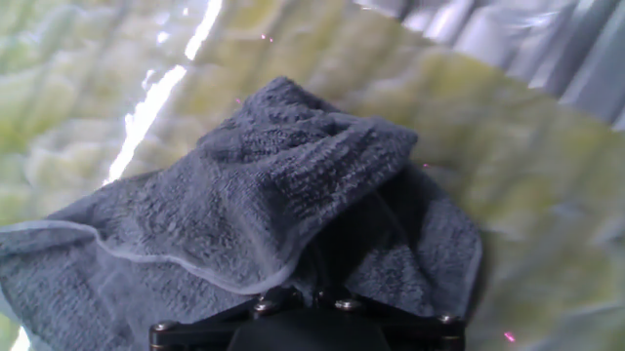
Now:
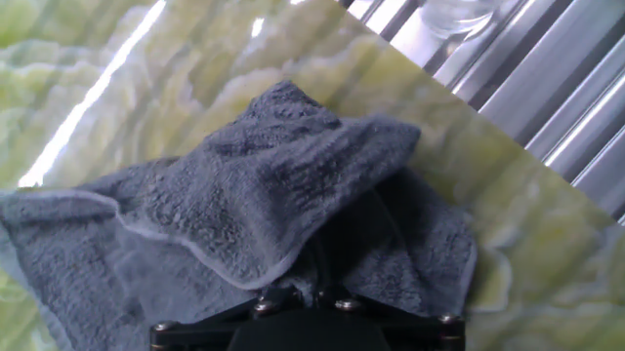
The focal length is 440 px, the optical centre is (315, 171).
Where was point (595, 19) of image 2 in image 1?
out of view
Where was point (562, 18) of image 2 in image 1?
out of view
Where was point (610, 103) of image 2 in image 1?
out of view
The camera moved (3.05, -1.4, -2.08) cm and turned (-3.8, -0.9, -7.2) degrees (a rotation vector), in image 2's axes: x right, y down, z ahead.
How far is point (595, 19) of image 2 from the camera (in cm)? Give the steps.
Match in image 1: out of view, so can't triangulate
Depth by eye ≈ 29.6 cm
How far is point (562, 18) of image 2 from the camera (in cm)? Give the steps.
Match in image 1: out of view, so can't triangulate
Depth by eye ≈ 30.0 cm
